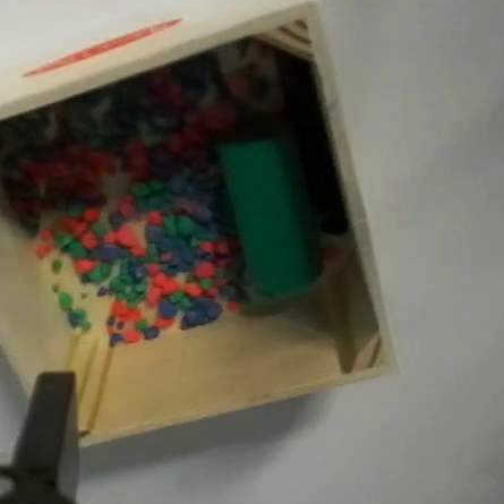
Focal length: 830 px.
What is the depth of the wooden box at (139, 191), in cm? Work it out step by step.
True size ~ 13.6 cm
Edges: (102, 42), (197, 418)
Size in pixels = sqrt((197 - 102)**2 + (418 - 42)**2) = 388 px
Depth = focal length * true size / size in pixels = 830 * 13.6 / 388 = 29.1 cm
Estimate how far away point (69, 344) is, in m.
0.347
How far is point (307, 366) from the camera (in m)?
0.305
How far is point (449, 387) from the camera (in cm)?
36.0
